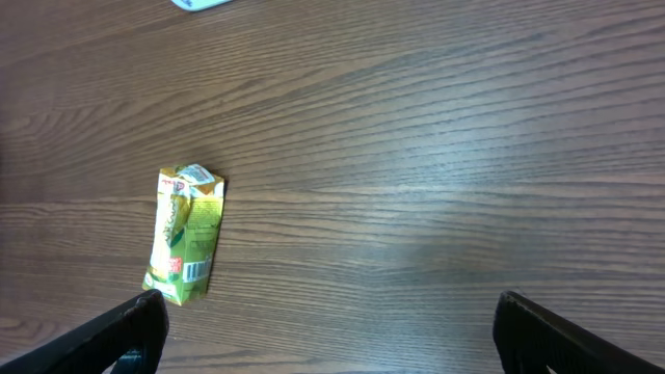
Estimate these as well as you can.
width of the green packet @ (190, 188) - 0.06 m
